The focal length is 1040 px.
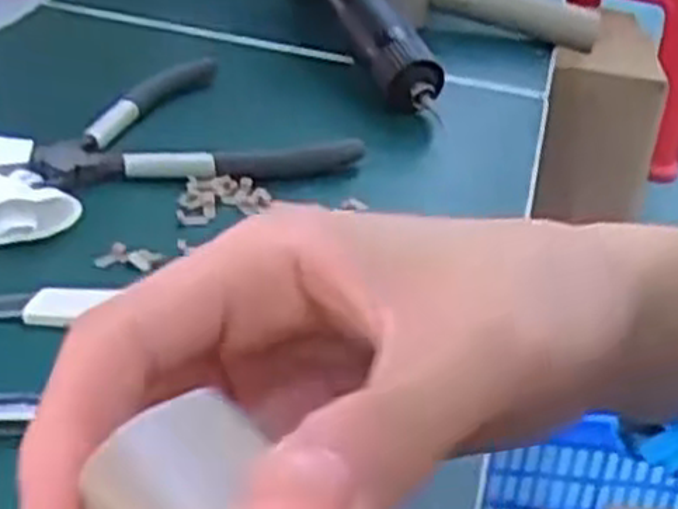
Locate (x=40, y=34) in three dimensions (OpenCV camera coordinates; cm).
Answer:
(-16.4, -12.1, 57.8)

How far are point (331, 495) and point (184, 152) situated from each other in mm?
302

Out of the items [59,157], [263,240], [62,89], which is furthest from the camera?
[62,89]

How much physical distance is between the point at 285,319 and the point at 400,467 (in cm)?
4.9

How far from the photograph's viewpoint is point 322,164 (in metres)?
0.461

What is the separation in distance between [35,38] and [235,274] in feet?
1.376

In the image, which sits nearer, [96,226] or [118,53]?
[96,226]

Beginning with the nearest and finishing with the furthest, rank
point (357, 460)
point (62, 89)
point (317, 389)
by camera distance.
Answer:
point (357, 460)
point (317, 389)
point (62, 89)

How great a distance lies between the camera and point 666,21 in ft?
6.389

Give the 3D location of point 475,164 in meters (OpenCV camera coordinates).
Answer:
(0.079, -0.052, 0.597)

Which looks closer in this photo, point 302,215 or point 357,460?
point 357,460

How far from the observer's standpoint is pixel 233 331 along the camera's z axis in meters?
0.206

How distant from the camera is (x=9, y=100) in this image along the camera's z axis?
1.873 ft

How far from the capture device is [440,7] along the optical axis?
62.9 centimetres

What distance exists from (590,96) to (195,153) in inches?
42.04

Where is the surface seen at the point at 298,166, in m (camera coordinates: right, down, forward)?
(-0.018, -0.039, 0.455)

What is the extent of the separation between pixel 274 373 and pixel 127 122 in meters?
0.280

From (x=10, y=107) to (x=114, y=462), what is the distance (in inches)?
17.57

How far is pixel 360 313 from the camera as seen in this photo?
0.201 metres

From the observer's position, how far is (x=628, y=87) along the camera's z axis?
1497 millimetres

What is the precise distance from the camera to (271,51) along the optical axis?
0.583 meters

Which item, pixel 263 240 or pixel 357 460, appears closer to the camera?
pixel 357 460

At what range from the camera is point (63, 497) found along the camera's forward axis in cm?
16.7
